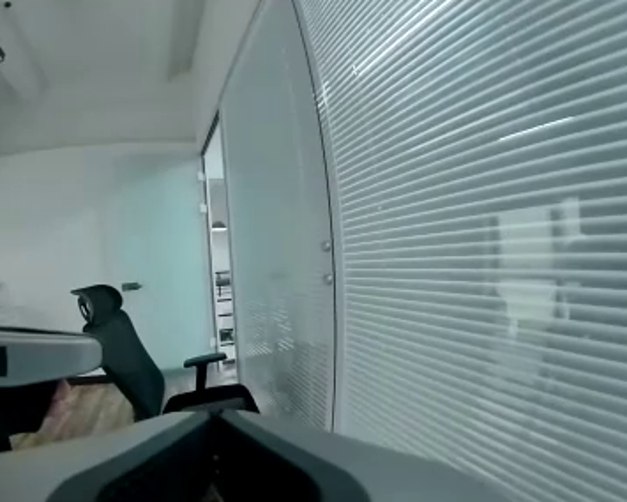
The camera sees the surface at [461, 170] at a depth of 0.5 m.
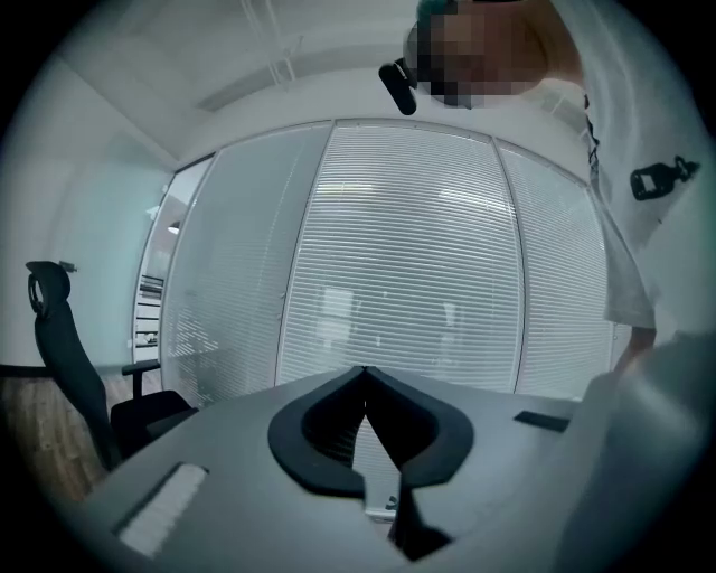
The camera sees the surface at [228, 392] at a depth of 0.7 m.
